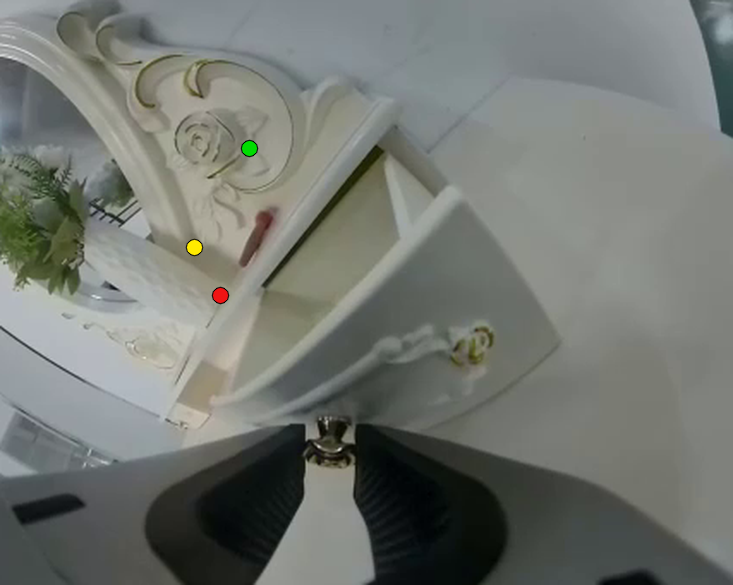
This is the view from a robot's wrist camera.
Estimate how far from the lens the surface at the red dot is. 28.0 centimeters.
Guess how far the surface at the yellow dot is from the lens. It's 28.2 centimeters away.
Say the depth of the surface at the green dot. It's 21.8 centimeters away.
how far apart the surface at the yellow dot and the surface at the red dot About 7.4 centimeters, straight-line.
